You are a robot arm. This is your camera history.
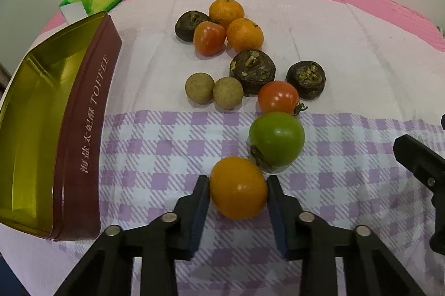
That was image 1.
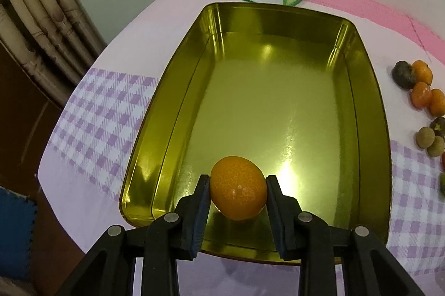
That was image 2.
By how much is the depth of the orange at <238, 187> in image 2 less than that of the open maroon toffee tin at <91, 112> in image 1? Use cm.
2.8 centimeters

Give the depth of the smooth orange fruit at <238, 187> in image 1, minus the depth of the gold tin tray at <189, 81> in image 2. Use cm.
-8.9 centimeters

